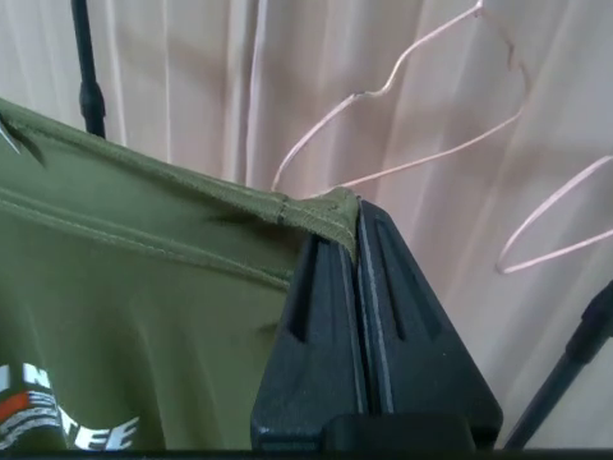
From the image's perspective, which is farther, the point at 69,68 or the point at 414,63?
the point at 69,68

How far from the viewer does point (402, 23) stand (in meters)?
0.62

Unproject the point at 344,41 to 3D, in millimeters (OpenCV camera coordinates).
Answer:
(62, -305, 666)

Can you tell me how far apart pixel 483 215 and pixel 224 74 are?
0.55 m

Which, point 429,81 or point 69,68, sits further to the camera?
point 69,68

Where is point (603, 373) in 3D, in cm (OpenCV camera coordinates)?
(60.7, 29.4, 81.8)

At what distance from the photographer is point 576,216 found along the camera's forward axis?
67.8 cm

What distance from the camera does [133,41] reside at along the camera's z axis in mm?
812

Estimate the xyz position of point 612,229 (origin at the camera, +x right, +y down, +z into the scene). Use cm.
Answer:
(51.4, -0.1, 67.3)

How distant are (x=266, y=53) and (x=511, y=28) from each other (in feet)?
1.27

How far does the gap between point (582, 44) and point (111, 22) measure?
82.0 cm

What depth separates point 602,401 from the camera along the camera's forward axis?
2.816 ft

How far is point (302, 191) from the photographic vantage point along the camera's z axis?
2.763 ft

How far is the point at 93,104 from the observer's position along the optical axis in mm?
614

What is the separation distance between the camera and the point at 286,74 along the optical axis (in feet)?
2.38

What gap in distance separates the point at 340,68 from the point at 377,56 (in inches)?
2.56

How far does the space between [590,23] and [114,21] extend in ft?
2.68

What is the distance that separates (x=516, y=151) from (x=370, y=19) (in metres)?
0.31

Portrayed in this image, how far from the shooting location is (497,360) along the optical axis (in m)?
0.89

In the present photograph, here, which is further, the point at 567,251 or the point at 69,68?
the point at 69,68

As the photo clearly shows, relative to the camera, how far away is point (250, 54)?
28.79 inches
